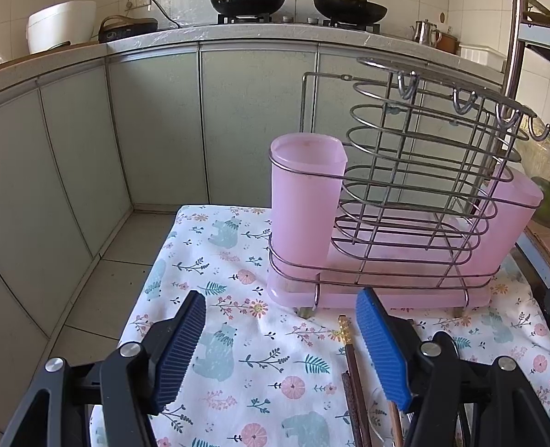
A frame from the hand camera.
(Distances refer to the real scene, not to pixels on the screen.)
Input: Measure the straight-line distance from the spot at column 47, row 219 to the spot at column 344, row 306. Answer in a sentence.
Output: The segment joining the spot at column 47, row 219 and the spot at column 344, row 306 has a length of 82.5cm.
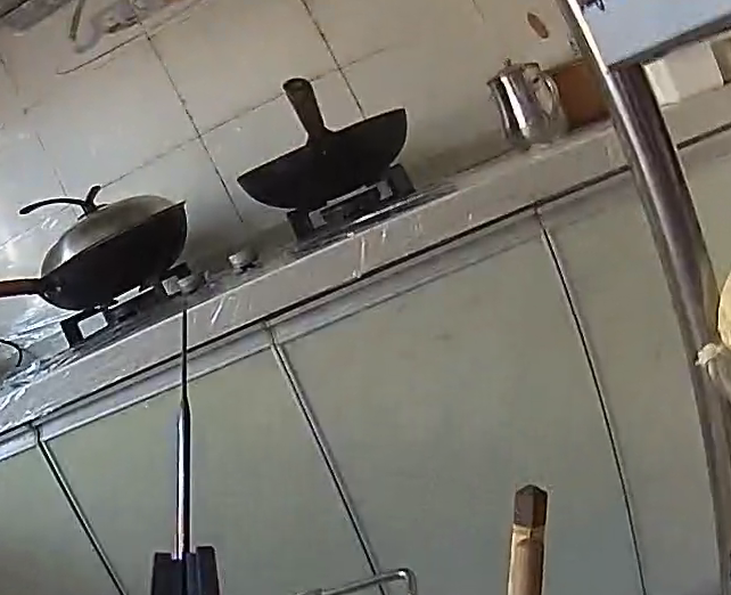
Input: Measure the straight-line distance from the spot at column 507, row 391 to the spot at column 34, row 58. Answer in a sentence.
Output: The segment joining the spot at column 507, row 391 and the spot at column 34, row 58 has a length of 122.9cm.
